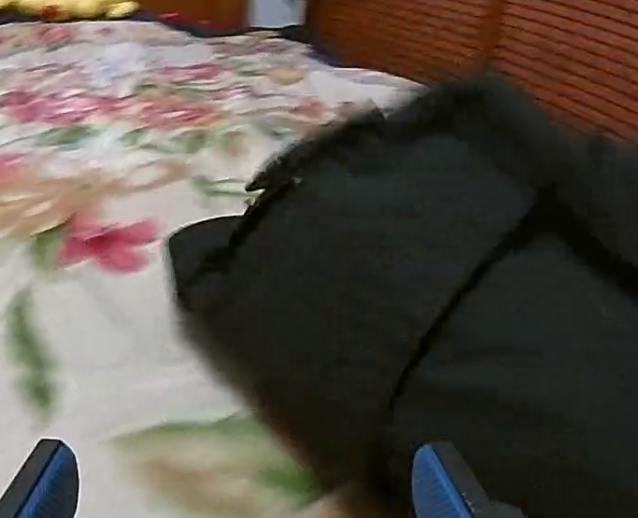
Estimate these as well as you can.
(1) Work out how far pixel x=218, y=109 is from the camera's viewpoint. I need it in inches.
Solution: 36.6 in
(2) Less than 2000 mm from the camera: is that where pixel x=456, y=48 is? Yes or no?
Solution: Yes
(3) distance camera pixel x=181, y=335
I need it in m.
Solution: 0.371 m
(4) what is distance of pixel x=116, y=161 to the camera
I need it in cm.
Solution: 64.2 cm
